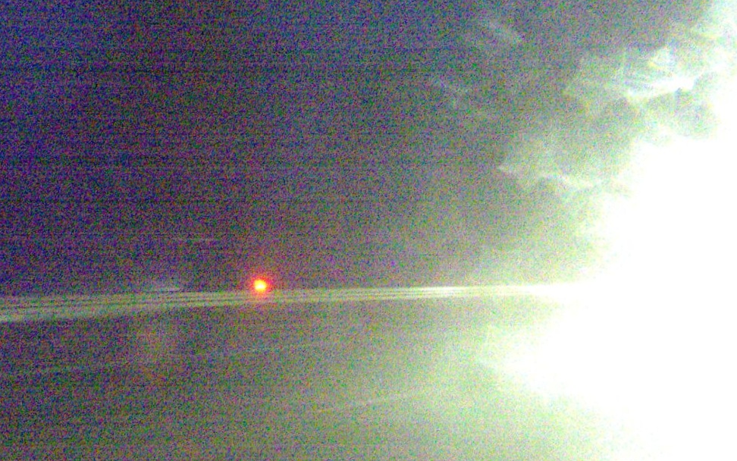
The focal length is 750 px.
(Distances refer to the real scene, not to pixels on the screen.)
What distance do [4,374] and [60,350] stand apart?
7.29 feet

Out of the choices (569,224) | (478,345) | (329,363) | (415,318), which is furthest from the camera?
(569,224)

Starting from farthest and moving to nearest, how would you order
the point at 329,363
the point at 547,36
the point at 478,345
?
the point at 478,345 → the point at 329,363 → the point at 547,36

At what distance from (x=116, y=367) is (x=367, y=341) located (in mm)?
4727

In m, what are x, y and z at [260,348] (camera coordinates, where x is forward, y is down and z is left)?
(11.28, 1.73, 1.63)

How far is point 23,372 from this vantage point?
8.49 metres

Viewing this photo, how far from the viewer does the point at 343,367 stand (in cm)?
980

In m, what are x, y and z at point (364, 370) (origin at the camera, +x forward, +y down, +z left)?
(9.44, 1.68, 0.07)

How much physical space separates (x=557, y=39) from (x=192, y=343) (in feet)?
36.6

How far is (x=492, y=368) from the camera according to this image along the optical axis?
32.7ft

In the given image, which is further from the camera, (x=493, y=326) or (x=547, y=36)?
(x=493, y=326)

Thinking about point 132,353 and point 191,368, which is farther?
point 132,353

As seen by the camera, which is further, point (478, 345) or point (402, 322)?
point (402, 322)

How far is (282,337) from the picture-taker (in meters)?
12.5

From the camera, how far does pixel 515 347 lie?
12529 millimetres

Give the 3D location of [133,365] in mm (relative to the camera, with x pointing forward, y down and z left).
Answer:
(9471, 1692, 3053)

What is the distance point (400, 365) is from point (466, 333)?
4.60m

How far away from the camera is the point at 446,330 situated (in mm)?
15179

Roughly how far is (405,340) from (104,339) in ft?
16.7

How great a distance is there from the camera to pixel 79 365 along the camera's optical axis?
930 centimetres

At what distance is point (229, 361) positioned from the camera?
9946 mm

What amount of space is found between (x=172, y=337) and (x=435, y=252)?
163 ft

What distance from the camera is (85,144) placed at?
18429mm
